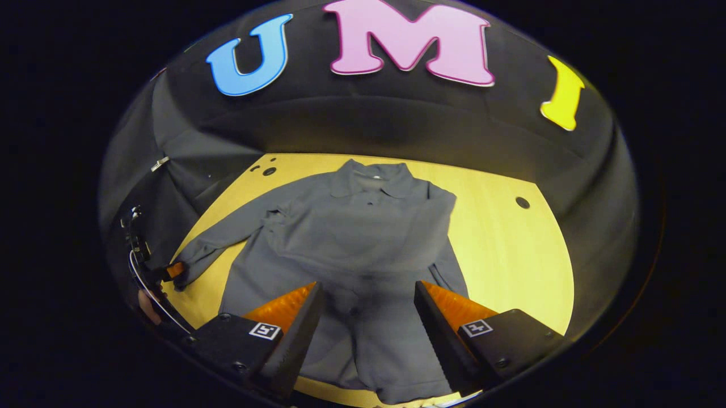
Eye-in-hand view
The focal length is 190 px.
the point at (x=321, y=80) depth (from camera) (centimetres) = 32
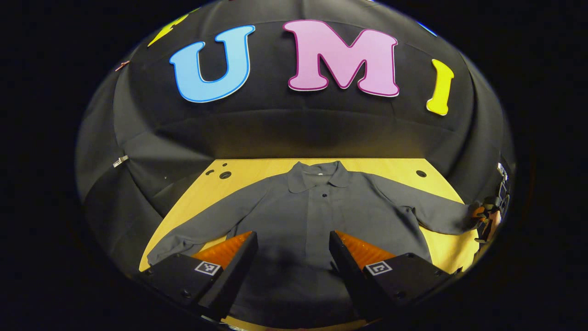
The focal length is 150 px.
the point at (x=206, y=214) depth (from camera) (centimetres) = 37
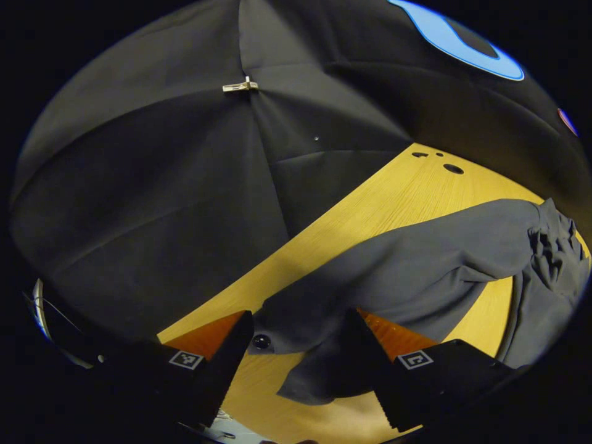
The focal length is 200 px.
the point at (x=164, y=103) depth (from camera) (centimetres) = 32
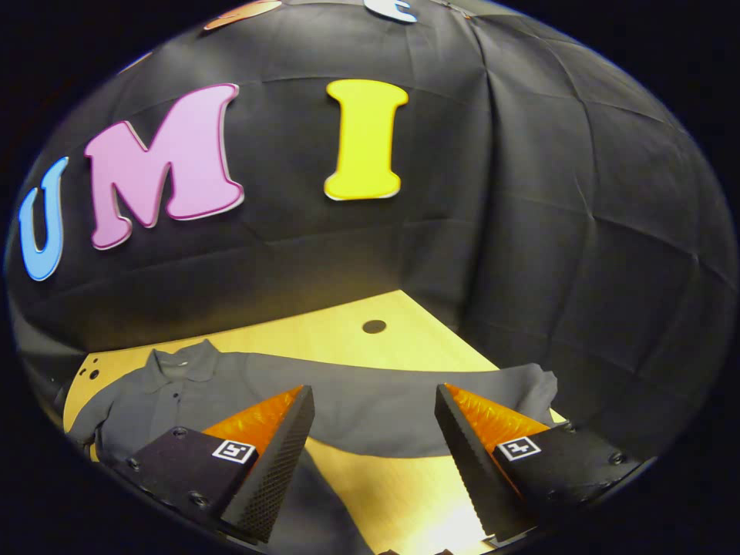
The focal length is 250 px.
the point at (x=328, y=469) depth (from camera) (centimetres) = 20
